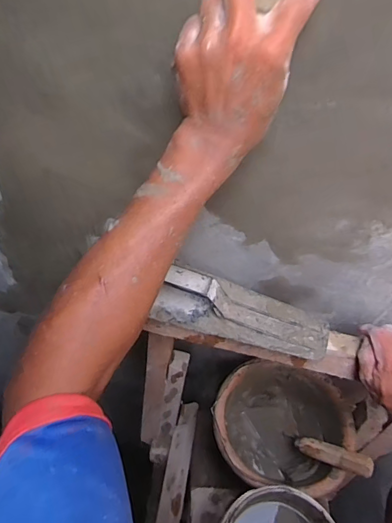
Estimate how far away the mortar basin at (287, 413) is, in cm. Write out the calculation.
Endpoints: (212, 428), (355, 428)
Actual size ≈ 27.6 cm
Size in pixels = 355 - 212 = 143 px
Focal length ≈ 400 px
Distance from the camera = focal length * actual size / size in pixels = 400 * 27.6 / 143 = 77.2 cm
